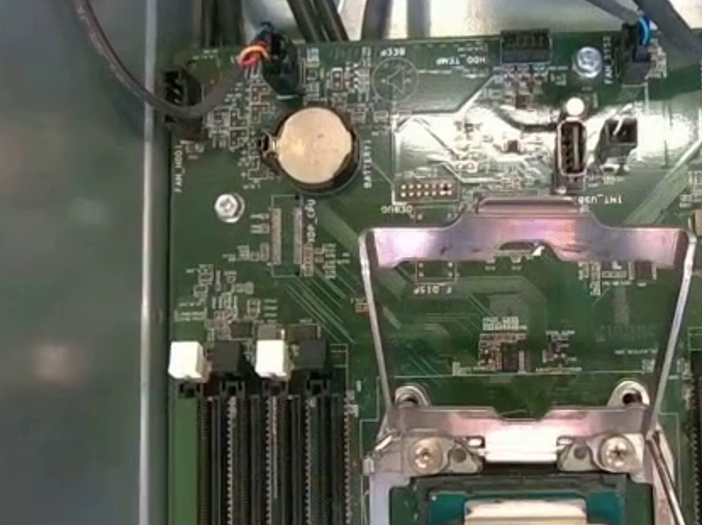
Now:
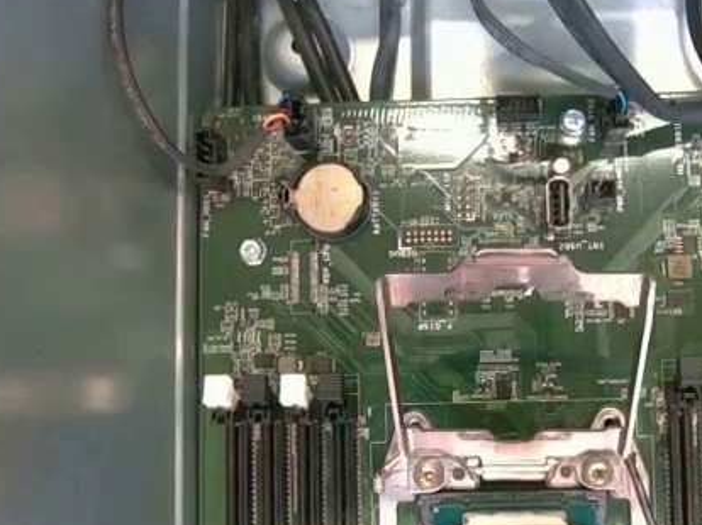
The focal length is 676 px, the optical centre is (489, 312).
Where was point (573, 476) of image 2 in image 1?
[589, 458]
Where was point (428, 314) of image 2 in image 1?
[425, 276]
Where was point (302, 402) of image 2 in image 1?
[281, 372]
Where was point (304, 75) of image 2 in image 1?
[289, 17]
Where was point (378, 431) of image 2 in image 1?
[369, 407]
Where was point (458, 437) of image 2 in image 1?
[459, 415]
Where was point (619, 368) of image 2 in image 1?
[640, 336]
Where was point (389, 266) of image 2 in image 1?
[380, 222]
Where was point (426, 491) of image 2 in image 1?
[422, 475]
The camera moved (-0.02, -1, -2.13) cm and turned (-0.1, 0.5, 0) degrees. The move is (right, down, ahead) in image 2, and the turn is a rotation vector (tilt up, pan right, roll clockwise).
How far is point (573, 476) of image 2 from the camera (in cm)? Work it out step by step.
Same point in image 1: (589, 458)
Lens distortion: small
With the camera's turn undone = (589, 458) rotated by (0.1, -0.5, 0) degrees = (583, 457)
Disparity in y = 457 - 476 = -19 px
Pixels from centre = 457 - 312 = 145 px
Depth = (focal length * move down - pixels from centre * move ahead) / disparity = (676 * (-1) - 145 * (-2.13)) / (-19) = (-676 - (-308.85)) / (-19) = -367.15 / (-19) = 19.3 cm
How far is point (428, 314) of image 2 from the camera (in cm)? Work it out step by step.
Same point in image 1: (425, 276)
Lens distortion: small
With the camera's turn undone = (425, 276) rotated by (0.1, -0.5, 0) degrees = (419, 275)
Disparity in y = 275 - 314 = -39 px
Pixels from centre = 275 - 312 = -37 px
Depth = (focal length * move down - pixels from centre * move ahead) / disparity = (676 * (-1) - (-37) * (-2.13)) / (-39) = (-676 - 78.81) / (-39) = -754.81 / (-39) = 19.4 cm
